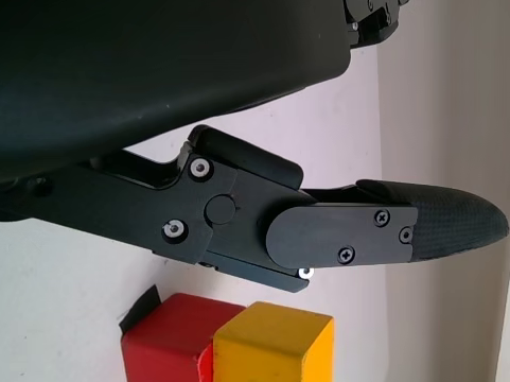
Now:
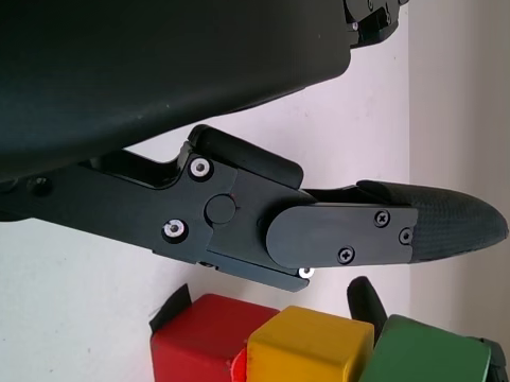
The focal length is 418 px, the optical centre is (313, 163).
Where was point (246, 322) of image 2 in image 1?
[213, 318]
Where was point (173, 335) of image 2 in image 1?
[143, 335]
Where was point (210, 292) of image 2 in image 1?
[179, 292]
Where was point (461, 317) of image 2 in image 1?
[436, 308]
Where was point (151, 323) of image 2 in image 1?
[120, 324]
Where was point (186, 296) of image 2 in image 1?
[155, 297]
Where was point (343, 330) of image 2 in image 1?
[304, 323]
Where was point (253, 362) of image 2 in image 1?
[219, 357]
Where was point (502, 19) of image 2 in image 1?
[464, 20]
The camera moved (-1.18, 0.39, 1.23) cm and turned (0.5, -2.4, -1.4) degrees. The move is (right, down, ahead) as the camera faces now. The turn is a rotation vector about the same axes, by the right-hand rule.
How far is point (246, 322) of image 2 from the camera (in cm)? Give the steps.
In image 1: (213, 318)
Lens distortion: small
With the camera's turn undone = (213, 318) rotated by (-0.5, 2.4, 1.4) degrees = (227, 318)
Disparity in x = 227 - 246 = -19 px
Pixels from centre = 227 - 313 = -86 px
Depth = (focal length · move right - pixels from centre · move ahead) / disparity = (418 · (-1.18) - (-86) · 1.23) / (-19) = (-493.24 - (-105.78)) / (-19) = -387.46 / (-19) = 20.4 cm
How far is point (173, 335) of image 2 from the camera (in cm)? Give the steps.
In image 1: (143, 335)
Lens distortion: small
With the camera's turn undone = (143, 335) rotated by (-0.5, 2.4, 1.4) degrees = (158, 333)
Disparity in x = 158 - 173 = -15 px
Pixels from centre = 158 - 313 = -155 px
Depth = (focal length · move right - pixels from centre · move ahead) / disparity = (418 · (-1.18) - (-155) · 1.23) / (-15) = (-493.24 - (-190.65)) / (-15) = -302.59 / (-15) = 20.2 cm
